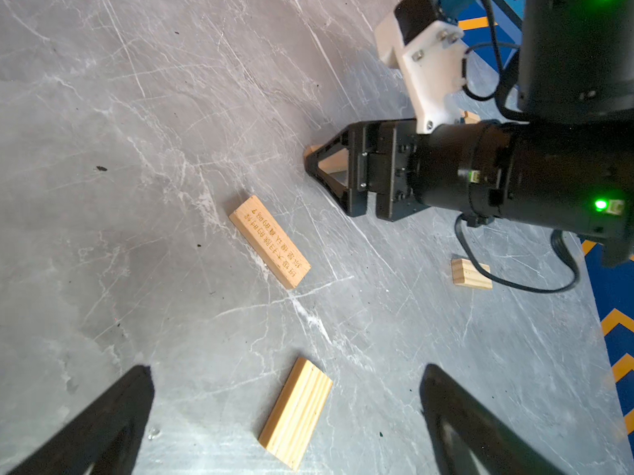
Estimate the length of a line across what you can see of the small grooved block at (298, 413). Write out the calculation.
Actual size ≈ 3.3 cm
Edge pixels: (276, 403), (316, 422)
Apparent size = √((316 − 276)² + (422 − 403)²) = 44 px
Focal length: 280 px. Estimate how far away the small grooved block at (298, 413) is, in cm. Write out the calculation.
Distance from the camera = focal length × actual size / apparent size = 280 × 3.3 / 44 = 21.0 cm
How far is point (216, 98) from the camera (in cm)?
24.9
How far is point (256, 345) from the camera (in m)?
0.213
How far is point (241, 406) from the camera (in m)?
0.198
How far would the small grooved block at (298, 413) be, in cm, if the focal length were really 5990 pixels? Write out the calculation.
Distance from the camera = focal length × actual size / apparent size = 5990 × 3.3 / 44 = 449.2 cm
